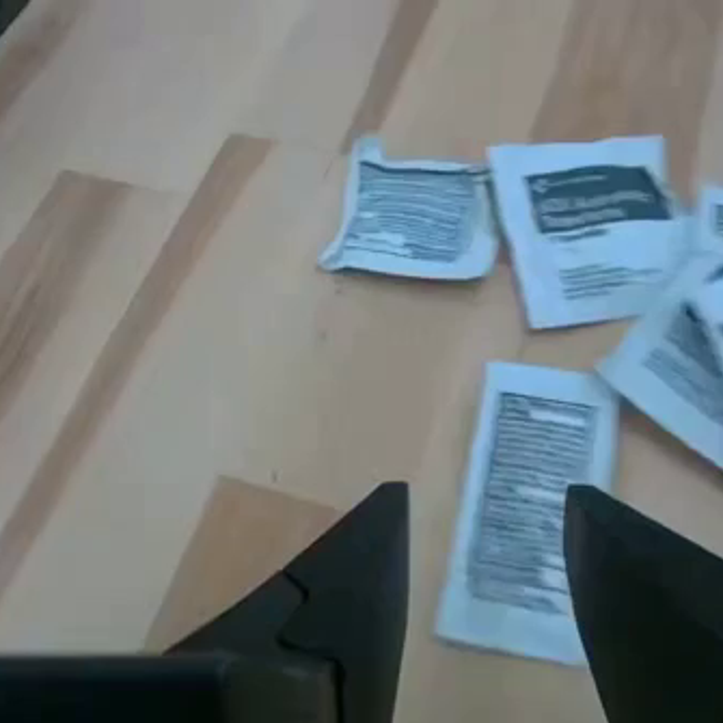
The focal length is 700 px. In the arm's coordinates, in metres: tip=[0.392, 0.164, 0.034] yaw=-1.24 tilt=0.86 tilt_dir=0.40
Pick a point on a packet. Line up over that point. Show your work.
Packet: at (417, 229)
Going straight down, the gripper lands at: (493, 574)
Error right in the image ≈ -0.017 m
Error up in the image ≈ 0.090 m
Image right, in the arm's axes = (cos(yaw), sin(yaw)) = (cos(-1.24), sin(-1.24)) = (0.325, -0.946)
Image up, in the arm's axes = (-sin(yaw), cos(yaw)) = (0.946, 0.325)
Move = error right × image right + error up × image up = -0.017 × (0.325, -0.946) + 0.090 × (0.946, 0.325) = (0.080, 0.045) m
Goal = tip + move = (0.392, 0.164) + (0.080, 0.045) = (0.472, 0.209) m
Length of the move = √(0.080² + 0.045²) = 0.092 m
Lined up to begin with (within 0.02 m)? 0.092 ≥ 0.02, so no
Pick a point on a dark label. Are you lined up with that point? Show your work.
Dark label: at (585, 197)
Going straight down, the gripper lands at: (493, 574)
Error right in the image ≈ 0.029 m
Error up in the image ≈ 0.099 m
Image right, in the arm's axes = (cos(yaw), sin(yaw)) = (cos(-1.24), sin(-1.24)) = (0.325, -0.946)
Image up, in the arm's axes = (-sin(yaw), cos(yaw)) = (0.946, 0.325)
Move = error right × image right + error up × image up = 0.029 × (0.325, -0.946) + 0.099 × (0.946, 0.325) = (0.103, 0.005) m
Goal = tip + move = (0.392, 0.164) + (0.103, 0.005) = (0.495, 0.169) m
Length of the move = √(0.103² + 0.005²) = 0.103 m
Lined up (within 0.02 m)? 0.103 ≥ 0.02, so no
